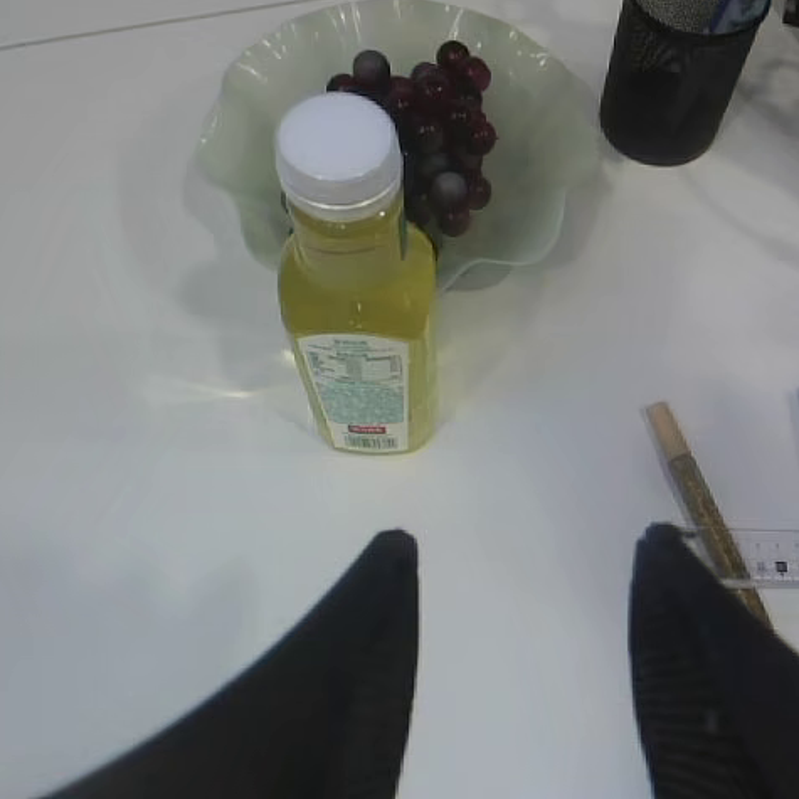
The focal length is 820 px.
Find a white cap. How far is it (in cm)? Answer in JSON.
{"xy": [335, 143], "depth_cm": 26.5}
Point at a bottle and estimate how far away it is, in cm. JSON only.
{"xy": [359, 264], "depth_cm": 29.9}
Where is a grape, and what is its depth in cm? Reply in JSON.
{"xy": [369, 66], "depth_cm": 42.2}
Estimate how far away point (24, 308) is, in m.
0.457
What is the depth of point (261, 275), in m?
0.478
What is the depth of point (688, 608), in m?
0.093
